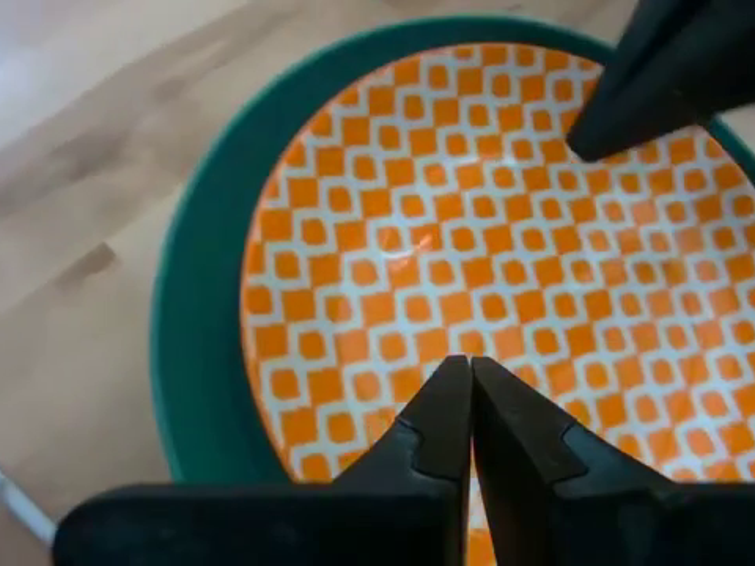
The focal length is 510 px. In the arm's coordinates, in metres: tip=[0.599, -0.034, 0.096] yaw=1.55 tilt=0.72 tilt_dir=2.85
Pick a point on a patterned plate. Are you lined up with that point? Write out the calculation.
Patterned plate: at (449, 242)
Where the gripper would land if lowered vertically: (400, 415)
Offset right in the image ≈ 0.019 m
Offset up in the image ≈ 0.069 m
Image right, in the arm's axes = (cos(yaw), sin(yaw)) = (cos(1.55), sin(1.55)) = (0.021, 1.000)
Image up, in the arm's axes = (-sin(yaw), cos(yaw)) = (-1.000, 0.021)
Move = offset right · image right + offset up · image up = 0.019 · (0.021, 1.000) + 0.069 · (-1.000, 0.021) = (-0.069, 0.020) m
Goal = tip + move = (0.599, -0.034) + (-0.069, 0.020) = (0.530, -0.014) m
Distance to move = √((-0.069)² + 0.020²) = 0.072 m
Lined up (within 0.02 m)? 0.072 ≥ 0.02, so no
